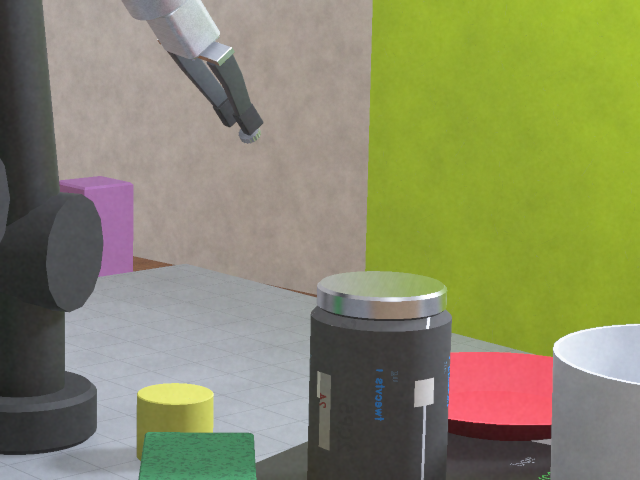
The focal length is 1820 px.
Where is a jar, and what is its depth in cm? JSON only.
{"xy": [379, 378], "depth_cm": 111.3}
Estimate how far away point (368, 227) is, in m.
2.051
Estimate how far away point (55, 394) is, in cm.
124.9
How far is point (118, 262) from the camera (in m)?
3.263
